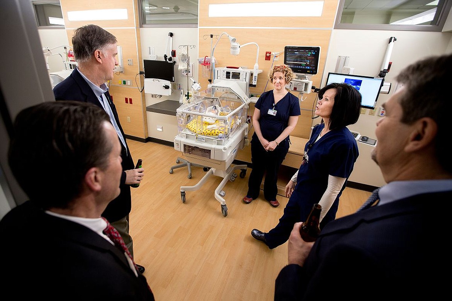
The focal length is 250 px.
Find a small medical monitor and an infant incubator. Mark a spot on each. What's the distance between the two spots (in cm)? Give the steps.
Small medical monitor: at (361, 85), depth: about 268.5 cm
Infant incubator: at (213, 133), depth: about 246.7 cm
Difference across the image: about 166.6 cm
Depth difference = 268.5 - 246.7 = 21.8 cm
Straight-line distance = sqrt(difference across the image^2 + depth difference^2) = sqrt(166.6^2 + 21.8^2) = 168.0 cm
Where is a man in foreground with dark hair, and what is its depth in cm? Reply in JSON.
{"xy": [98, 94], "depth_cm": 161.3}
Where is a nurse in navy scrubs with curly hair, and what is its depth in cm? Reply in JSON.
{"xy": [271, 134], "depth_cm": 269.9}
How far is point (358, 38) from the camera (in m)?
2.84
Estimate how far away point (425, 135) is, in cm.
83.3
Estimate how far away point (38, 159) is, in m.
0.83
